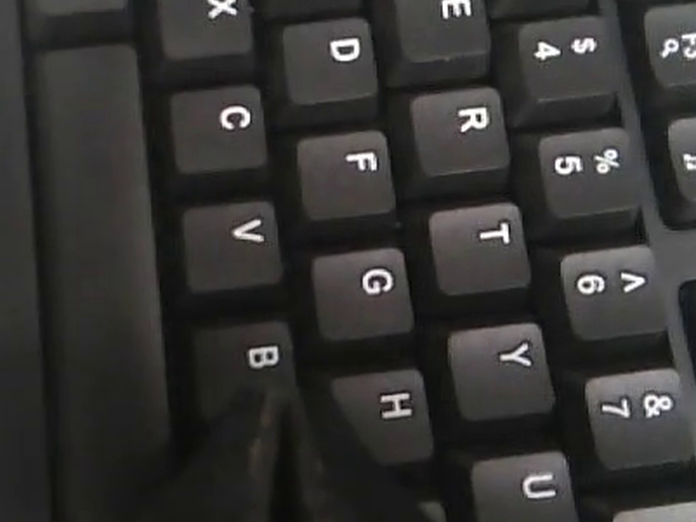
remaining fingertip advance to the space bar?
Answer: Around 0.6 in
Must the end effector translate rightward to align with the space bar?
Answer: No
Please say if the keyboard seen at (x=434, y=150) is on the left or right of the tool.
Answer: Right
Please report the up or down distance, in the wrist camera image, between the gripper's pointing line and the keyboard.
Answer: Up: 1.7 in
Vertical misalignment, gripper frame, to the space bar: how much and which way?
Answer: Up: 0.8 in
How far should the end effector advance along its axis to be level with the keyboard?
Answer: Around 1.2 in
